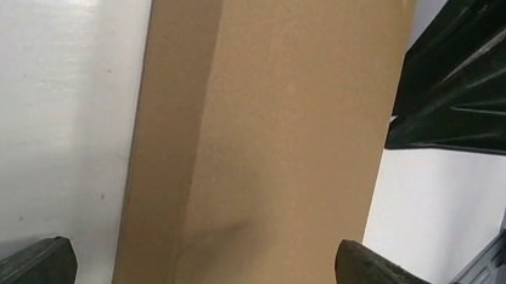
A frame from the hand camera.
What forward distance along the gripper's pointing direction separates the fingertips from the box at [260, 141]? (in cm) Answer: around 3.5 cm
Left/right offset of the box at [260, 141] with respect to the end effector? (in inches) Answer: 0.8 in to the right
